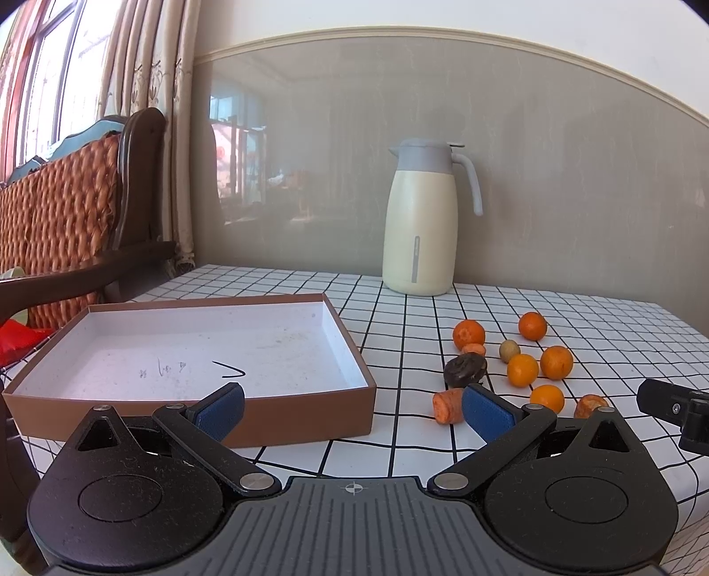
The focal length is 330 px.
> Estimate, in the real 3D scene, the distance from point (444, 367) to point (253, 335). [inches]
9.0 inches
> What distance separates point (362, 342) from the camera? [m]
0.397 metres
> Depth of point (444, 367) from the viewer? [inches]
13.6 inches
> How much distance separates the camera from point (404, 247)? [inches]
21.4 inches
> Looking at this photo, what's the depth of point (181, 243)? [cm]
72.1 centimetres
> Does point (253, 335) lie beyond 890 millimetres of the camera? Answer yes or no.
no
